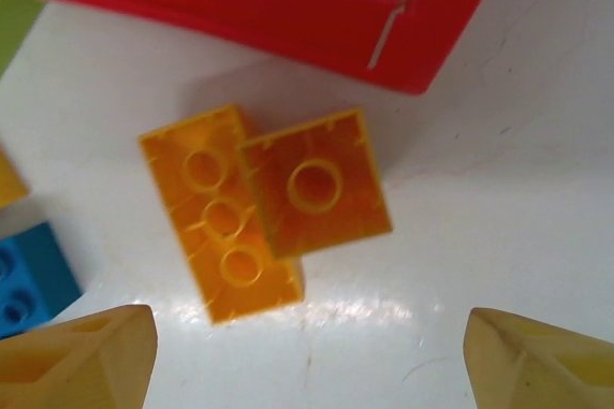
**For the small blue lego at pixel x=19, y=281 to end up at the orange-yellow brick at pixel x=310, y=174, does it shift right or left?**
Right

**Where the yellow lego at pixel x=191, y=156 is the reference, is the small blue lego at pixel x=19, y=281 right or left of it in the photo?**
Left

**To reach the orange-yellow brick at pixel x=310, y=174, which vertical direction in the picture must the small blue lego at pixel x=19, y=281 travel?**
Up

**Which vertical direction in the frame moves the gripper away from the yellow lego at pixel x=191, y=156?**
Down

